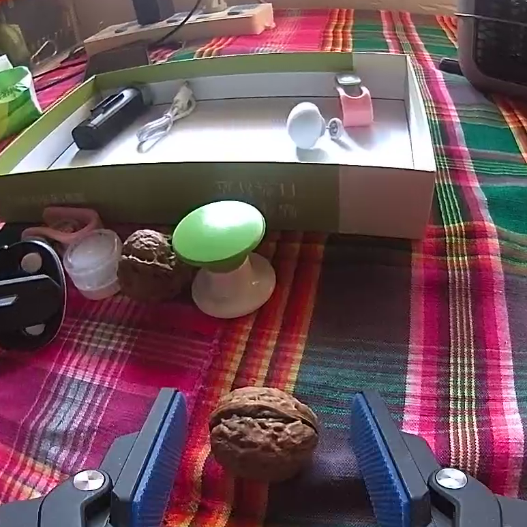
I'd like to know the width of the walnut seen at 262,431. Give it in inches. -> 1.1 inches.
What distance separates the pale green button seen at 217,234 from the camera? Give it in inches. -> 5.7 inches.
